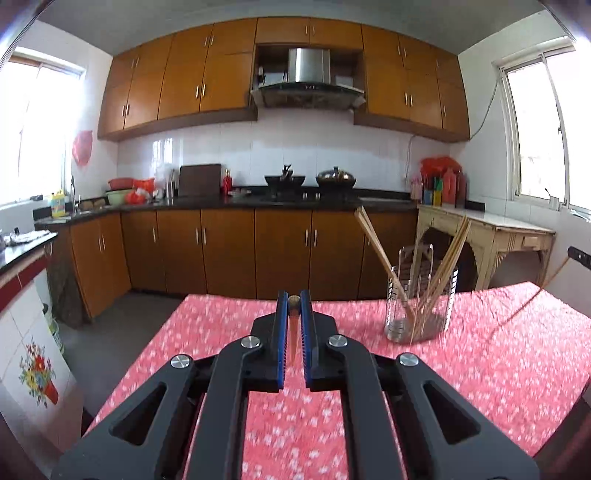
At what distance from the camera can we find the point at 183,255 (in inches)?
60.14

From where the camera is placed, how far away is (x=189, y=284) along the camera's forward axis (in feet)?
5.224

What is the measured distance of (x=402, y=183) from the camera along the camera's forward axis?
199.7 centimetres

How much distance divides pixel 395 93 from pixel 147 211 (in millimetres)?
2152

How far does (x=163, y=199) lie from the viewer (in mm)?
1743

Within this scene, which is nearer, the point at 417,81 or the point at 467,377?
the point at 467,377

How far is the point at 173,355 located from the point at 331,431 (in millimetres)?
269

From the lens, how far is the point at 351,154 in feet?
6.324

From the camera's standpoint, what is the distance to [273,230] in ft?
4.923

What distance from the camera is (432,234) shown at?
1449 millimetres

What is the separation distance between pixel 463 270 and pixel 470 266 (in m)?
0.082

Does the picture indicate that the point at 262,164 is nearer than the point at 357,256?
No

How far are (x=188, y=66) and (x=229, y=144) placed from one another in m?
0.856

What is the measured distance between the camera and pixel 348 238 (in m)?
1.528

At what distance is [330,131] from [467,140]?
138.7cm

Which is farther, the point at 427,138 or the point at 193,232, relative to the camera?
the point at 427,138

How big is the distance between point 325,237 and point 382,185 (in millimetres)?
924

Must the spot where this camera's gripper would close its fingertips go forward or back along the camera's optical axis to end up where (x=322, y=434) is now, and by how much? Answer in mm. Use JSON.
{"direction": "forward", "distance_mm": 63}

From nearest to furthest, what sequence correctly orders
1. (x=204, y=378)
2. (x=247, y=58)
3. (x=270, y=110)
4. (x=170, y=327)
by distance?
(x=204, y=378)
(x=170, y=327)
(x=247, y=58)
(x=270, y=110)

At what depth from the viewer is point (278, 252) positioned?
1541 millimetres

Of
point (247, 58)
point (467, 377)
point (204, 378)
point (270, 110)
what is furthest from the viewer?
point (270, 110)

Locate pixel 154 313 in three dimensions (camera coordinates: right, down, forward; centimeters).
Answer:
(-99.9, 52.2, 133.4)

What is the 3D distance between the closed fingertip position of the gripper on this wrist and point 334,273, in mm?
1504

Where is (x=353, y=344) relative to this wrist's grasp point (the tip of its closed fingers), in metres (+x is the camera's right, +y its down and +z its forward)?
(0.021, 0.003, -0.055)

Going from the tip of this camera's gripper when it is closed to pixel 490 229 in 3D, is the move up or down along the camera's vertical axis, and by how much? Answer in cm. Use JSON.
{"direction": "up", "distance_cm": 8.2}

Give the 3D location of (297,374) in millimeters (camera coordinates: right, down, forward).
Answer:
(3, 200, 299)

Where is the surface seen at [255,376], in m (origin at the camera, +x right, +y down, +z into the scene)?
(-0.013, 0.045, 0.064)
